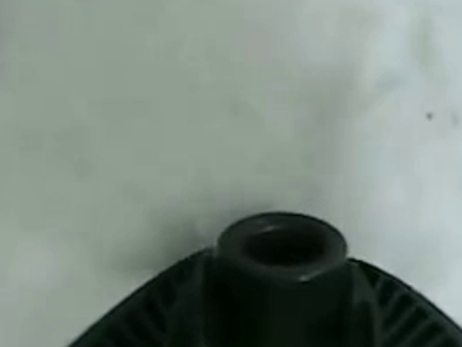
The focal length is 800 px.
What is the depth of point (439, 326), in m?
0.11
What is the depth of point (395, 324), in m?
0.11
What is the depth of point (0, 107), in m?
0.12
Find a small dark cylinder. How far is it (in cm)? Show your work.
Pixel: (278, 273)
Edge pixels: (213, 340), (333, 340)
Apparent size = 333 − 213 = 120 px
Real size ≈ 1.8 cm
Depth = focal length × real size ÷ apparent size = 800 × 1.8 ÷ 120 = 12.0 cm
